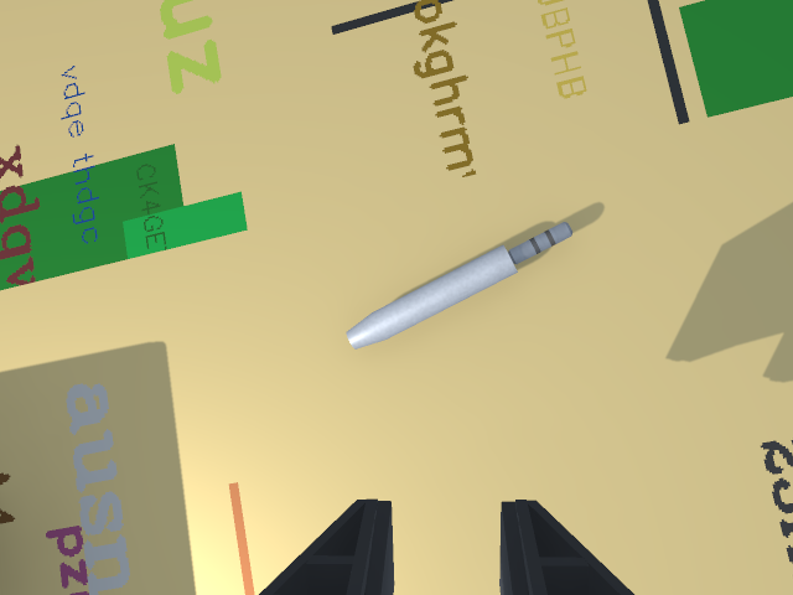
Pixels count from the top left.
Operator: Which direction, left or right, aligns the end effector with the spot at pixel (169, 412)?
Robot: left
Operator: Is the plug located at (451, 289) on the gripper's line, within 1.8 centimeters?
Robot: no
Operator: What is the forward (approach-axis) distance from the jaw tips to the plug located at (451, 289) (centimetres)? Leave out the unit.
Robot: 4.8
